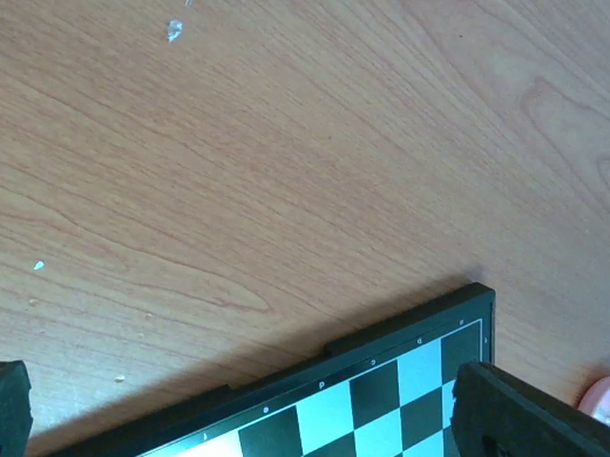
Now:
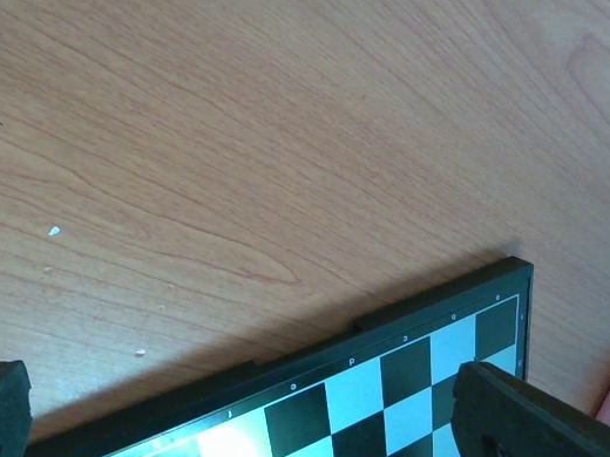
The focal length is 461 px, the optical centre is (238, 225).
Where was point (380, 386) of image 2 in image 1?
[350, 408]
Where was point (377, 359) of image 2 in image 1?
[346, 382]
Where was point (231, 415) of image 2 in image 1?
[206, 437]
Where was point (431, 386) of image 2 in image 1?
[399, 407]
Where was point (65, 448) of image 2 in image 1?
out of view
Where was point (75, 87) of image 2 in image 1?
[60, 134]
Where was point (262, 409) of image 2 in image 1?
[236, 432]
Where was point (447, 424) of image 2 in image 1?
[417, 444]
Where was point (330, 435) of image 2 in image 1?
[302, 456]
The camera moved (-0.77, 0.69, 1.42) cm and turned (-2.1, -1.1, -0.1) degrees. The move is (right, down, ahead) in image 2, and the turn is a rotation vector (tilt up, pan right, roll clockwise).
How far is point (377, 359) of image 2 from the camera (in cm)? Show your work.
In image 1: (346, 382)
Lens distortion: small
Without the rotation = (346, 382) rotated by (2.1, 1.1, 0.1) degrees = (354, 364)
Shift in x = 354 - 377 = -23 px
Pixels from centre = 354 - 238 = 116 px
Depth = (focal length * move right - pixels from centre * move ahead) / shift = (461 * (-0.77) - 116 * 1.42) / (-23) = (-354.97 - 164.72) / (-23) = -519.69 / (-23) = 22.6 cm
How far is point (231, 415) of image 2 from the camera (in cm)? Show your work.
In image 1: (206, 437)
Lens distortion: small
Without the rotation = (206, 437) rotated by (2.1, 1.1, 0.1) degrees = (215, 417)
Shift in x = 215 - 231 = -16 px
Pixels from centre = 215 - 238 = -23 px
Depth = (focal length * move right - pixels from centre * move ahead) / shift = (461 * (-0.77) - (-23) * 1.42) / (-16) = (-354.97 - (-32.66)) / (-16) = -322.31 / (-16) = 20.1 cm
